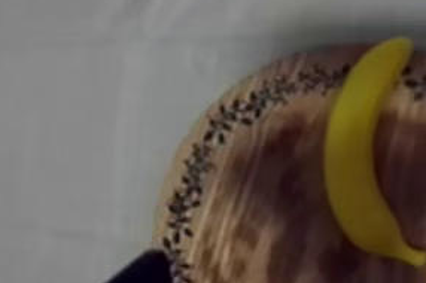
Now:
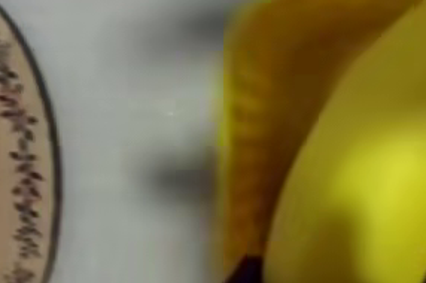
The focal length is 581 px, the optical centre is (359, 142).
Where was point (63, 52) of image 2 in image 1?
out of view
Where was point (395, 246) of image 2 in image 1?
out of view
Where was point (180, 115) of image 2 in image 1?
out of view
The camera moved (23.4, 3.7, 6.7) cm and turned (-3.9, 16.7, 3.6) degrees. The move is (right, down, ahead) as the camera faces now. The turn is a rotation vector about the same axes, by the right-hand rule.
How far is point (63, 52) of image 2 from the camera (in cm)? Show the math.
Match in image 1: out of view, so can't triangulate
Depth by eye ≈ 33.6 cm
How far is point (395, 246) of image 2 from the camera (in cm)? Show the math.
Match in image 1: out of view, so can't triangulate
Depth by eye ≈ 9.6 cm
